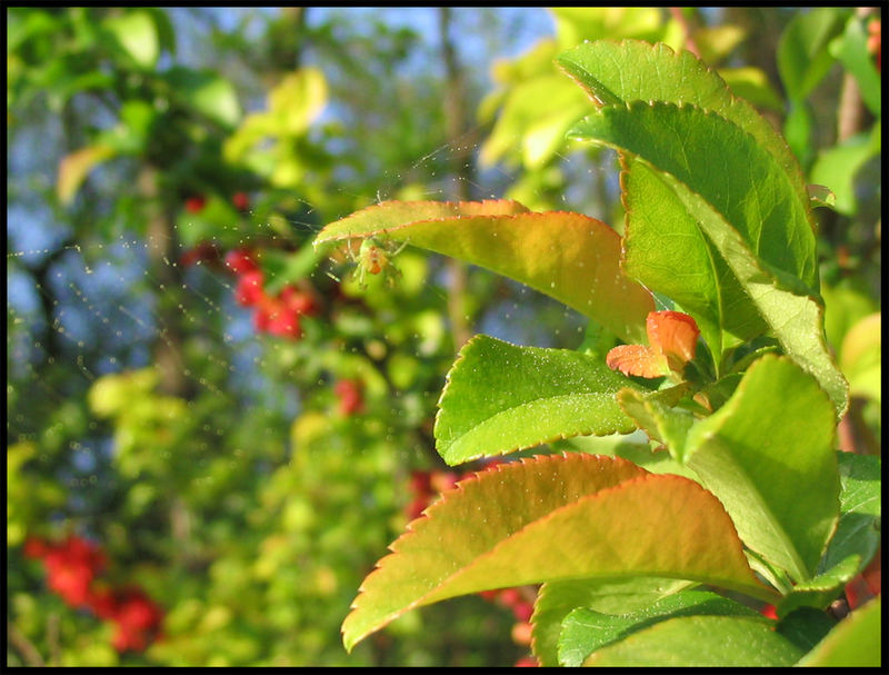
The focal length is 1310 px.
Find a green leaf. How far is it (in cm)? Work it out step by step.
Pixel: (552, 535)
Edge pixels: (366, 578), (726, 515)
Span in the image = sqrt((726 - 366)^2 + (578 - 515)^2) = 365 px
Physical span ≈ 3.9 cm
Distance = focal length * physical span / span in the image = 1310 * 3.9 / 365 = 14.0 cm
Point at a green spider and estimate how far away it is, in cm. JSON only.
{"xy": [376, 260], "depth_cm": 15.8}
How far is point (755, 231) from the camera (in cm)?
14.1
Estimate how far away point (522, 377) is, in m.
0.147
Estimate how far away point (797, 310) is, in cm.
14.0
